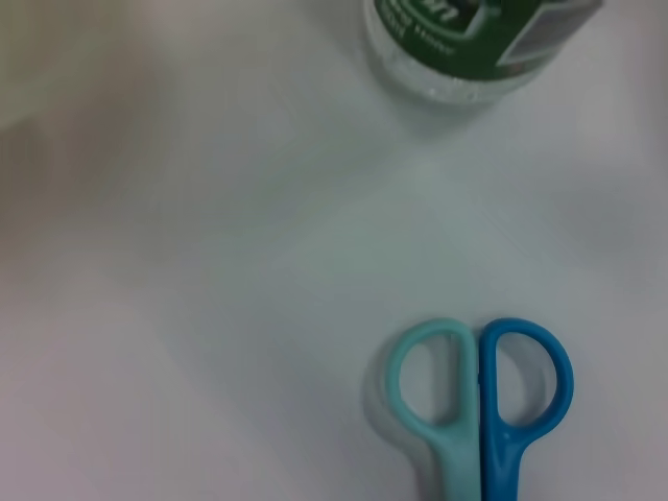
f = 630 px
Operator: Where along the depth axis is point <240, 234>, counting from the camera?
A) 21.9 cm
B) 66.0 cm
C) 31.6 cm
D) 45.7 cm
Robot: A
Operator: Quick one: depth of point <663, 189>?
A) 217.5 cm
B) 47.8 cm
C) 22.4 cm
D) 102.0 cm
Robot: C
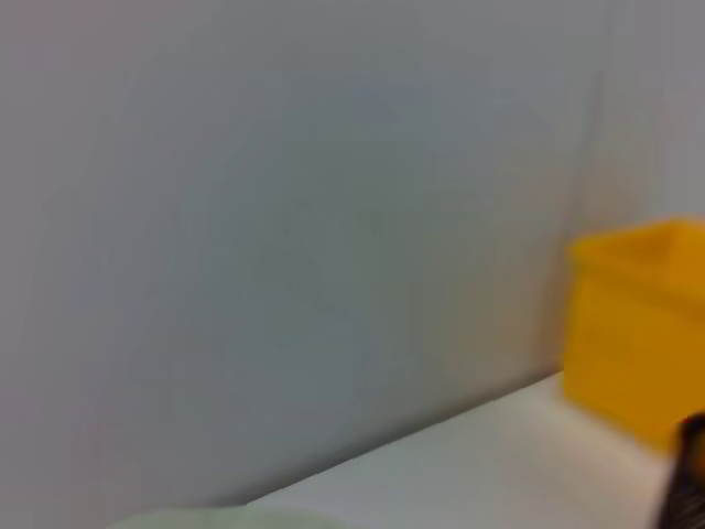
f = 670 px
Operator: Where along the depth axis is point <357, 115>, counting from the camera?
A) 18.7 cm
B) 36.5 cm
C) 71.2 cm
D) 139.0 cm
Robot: B
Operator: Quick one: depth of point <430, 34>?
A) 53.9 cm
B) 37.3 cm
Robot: B
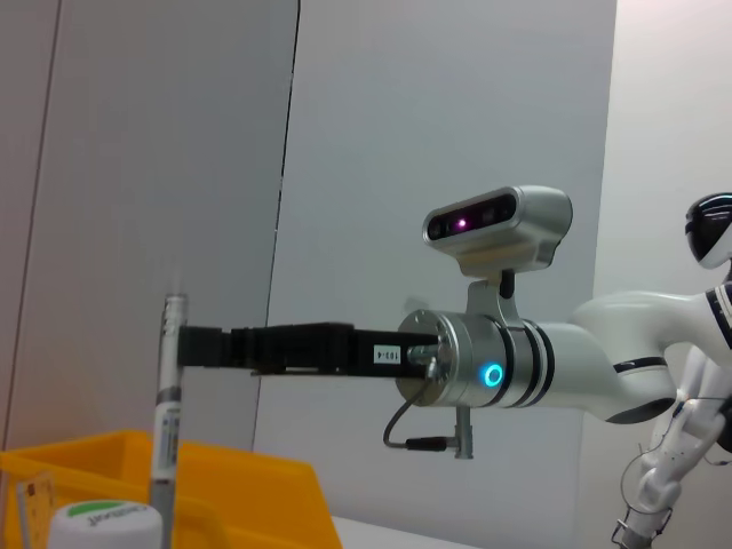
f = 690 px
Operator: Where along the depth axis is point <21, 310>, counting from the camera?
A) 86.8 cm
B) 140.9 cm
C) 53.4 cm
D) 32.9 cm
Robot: C
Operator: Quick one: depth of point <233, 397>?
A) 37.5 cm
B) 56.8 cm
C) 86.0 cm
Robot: C
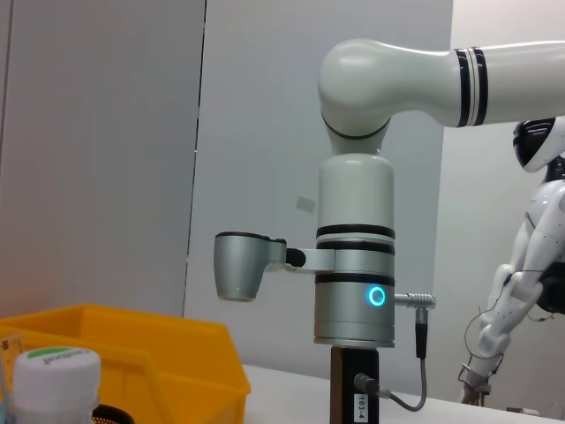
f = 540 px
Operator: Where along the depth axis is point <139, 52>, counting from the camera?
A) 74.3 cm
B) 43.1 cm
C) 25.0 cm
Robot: A
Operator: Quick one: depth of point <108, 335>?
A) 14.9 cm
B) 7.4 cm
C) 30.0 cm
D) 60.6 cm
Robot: D
